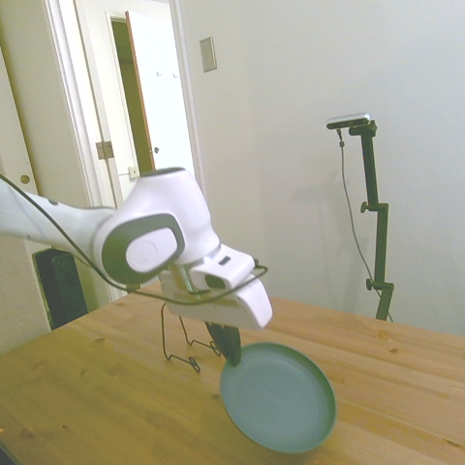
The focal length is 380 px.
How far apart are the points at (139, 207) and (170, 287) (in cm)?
18.7
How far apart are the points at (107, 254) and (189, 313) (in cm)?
22.0
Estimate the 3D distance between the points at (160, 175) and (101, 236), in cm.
10.9
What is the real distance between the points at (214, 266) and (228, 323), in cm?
10.4
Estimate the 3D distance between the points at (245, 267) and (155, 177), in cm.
17.5
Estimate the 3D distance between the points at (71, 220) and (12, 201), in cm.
8.4
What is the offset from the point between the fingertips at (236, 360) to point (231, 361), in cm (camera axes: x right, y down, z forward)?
-1.0, -0.1, -0.9
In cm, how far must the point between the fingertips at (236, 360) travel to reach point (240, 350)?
2.5
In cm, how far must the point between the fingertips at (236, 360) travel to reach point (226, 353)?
2.8
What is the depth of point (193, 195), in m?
0.522
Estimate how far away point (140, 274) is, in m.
0.475
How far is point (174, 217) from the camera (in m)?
0.505
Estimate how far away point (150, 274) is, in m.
0.483
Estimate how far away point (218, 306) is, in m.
0.580
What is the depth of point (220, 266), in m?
0.539
